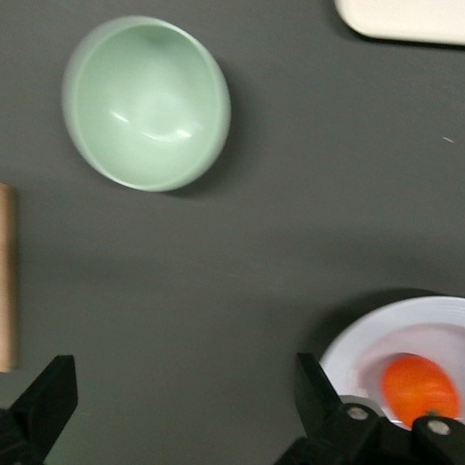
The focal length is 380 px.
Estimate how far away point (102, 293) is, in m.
0.430
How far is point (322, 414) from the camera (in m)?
0.114
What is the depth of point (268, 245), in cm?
38.8
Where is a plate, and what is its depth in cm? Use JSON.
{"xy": [440, 315], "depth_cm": 36.1}
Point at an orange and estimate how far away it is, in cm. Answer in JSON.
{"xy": [419, 387], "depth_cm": 36.3}
